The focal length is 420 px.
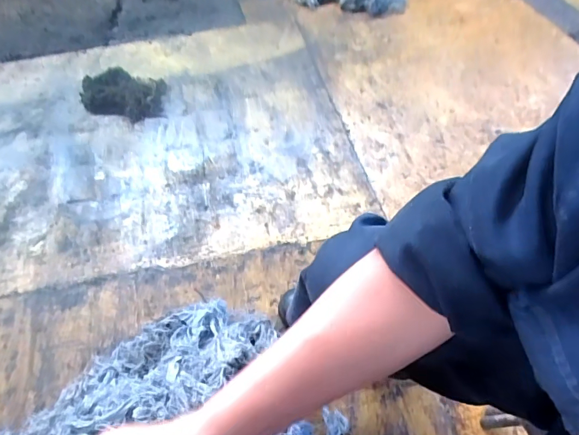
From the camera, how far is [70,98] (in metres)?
1.330

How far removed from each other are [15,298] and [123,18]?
1.261 metres

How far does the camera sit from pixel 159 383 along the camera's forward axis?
0.634 meters

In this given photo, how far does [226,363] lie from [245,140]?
0.673 metres

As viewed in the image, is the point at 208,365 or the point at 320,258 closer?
the point at 320,258

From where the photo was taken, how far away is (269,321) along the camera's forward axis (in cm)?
81.9

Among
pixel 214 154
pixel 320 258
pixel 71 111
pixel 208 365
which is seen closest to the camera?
pixel 320 258

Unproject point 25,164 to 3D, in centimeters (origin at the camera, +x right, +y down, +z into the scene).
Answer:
(-73.6, -14.9, 116.6)

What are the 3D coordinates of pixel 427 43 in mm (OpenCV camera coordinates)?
(424, -535, 1285)

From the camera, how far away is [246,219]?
998 millimetres

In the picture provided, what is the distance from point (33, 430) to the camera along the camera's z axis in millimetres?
711

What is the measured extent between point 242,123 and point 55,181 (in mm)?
525

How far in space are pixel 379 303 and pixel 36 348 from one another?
797mm

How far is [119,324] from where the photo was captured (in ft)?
2.795

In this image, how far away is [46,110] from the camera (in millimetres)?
1318

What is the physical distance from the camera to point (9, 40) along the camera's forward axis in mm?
1642

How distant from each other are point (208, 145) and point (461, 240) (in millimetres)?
989

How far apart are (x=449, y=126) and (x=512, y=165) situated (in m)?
0.947

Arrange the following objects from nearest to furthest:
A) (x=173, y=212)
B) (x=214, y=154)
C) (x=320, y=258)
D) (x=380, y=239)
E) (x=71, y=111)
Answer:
1. (x=380, y=239)
2. (x=320, y=258)
3. (x=173, y=212)
4. (x=214, y=154)
5. (x=71, y=111)

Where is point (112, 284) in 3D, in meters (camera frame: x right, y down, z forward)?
(-0.384, 0.145, 0.908)

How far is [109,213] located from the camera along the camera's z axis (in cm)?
103.3

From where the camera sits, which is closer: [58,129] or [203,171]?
[203,171]

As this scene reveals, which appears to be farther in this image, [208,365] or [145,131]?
[145,131]
